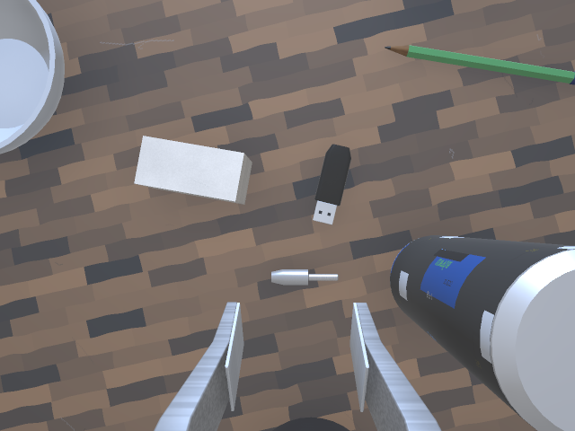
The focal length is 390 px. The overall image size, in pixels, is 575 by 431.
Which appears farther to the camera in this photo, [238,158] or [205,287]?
[205,287]

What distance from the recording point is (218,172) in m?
0.208

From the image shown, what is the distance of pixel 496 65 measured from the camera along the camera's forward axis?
0.226 meters

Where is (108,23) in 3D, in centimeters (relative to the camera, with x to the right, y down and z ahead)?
(-11.4, -12.2, 24.6)

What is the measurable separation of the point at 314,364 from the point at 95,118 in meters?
0.206

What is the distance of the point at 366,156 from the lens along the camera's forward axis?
23.6 cm

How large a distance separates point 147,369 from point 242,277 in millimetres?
82

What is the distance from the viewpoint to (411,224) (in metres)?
0.233

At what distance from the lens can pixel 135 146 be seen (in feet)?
0.796

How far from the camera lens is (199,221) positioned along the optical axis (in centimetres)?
24.0

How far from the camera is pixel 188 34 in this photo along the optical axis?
0.243 m

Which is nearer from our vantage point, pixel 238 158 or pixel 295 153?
pixel 238 158

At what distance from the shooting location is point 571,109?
23.0 centimetres

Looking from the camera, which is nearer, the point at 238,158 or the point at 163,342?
the point at 238,158

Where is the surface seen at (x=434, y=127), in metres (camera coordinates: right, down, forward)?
(0.089, -0.053, 0.234)

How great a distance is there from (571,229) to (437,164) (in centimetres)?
8.7

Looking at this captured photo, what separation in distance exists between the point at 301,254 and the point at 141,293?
102mm

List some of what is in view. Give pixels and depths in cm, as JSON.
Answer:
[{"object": "can", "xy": [499, 316], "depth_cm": 10.3}, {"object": "USB stick", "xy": [331, 183], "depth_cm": 22.8}, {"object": "plug", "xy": [299, 277], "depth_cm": 22.6}, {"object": "pencil", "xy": [485, 63], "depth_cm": 22.7}, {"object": "block", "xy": [193, 170], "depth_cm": 20.9}]
